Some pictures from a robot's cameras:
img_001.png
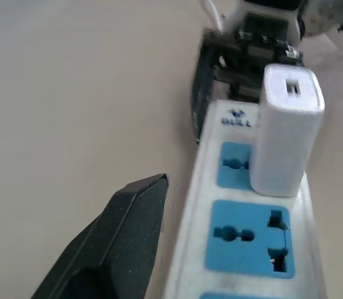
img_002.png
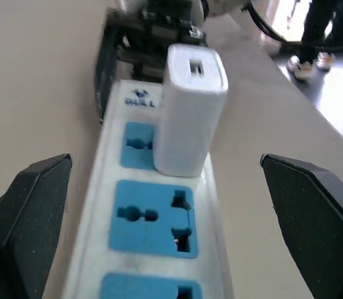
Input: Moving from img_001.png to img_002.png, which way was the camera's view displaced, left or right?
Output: right
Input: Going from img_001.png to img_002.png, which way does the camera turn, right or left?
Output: right
